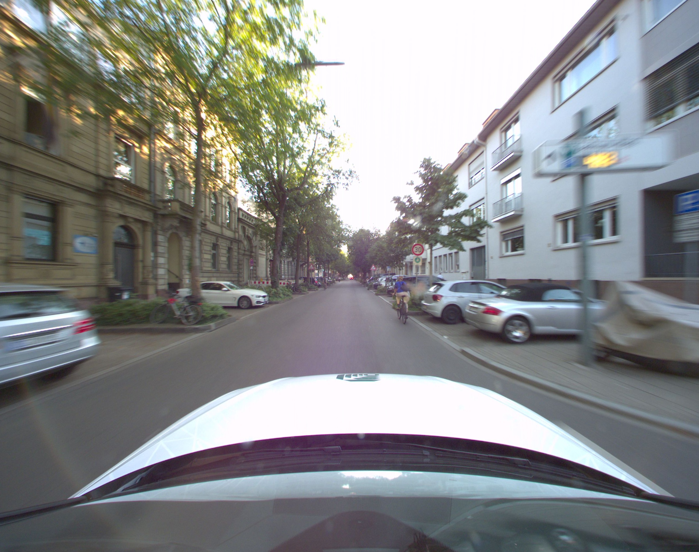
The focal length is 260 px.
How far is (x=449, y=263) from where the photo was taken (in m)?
24.3

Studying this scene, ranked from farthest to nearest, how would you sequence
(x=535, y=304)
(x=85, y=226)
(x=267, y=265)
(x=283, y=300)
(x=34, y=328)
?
(x=267, y=265) → (x=283, y=300) → (x=85, y=226) → (x=535, y=304) → (x=34, y=328)

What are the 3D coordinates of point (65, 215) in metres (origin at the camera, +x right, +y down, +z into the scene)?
(-11.02, -2.21, 9.96)

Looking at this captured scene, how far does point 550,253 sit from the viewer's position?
1184 centimetres

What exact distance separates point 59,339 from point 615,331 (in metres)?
8.33

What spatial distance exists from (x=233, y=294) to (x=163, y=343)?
22.4 ft

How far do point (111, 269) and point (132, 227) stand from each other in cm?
263

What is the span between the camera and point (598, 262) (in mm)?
9581

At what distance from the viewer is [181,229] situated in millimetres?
16271

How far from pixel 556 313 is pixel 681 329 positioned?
236 cm

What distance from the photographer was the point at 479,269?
19.0 meters

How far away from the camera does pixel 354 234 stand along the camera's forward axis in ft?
142

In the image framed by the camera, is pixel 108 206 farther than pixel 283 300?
No

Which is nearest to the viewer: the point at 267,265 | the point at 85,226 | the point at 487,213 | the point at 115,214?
the point at 85,226

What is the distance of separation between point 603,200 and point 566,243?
8.52ft

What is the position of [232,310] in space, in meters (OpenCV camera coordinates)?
(-5.90, 1.71, 12.66)

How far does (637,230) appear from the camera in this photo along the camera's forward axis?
8273 millimetres

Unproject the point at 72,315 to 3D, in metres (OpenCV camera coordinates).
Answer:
(-4.18, 0.60, 3.89)

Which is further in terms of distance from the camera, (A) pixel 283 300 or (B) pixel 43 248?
(A) pixel 283 300

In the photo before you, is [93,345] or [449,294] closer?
[93,345]

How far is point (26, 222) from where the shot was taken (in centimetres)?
875

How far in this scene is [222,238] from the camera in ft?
71.4

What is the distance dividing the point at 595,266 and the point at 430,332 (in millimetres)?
7320
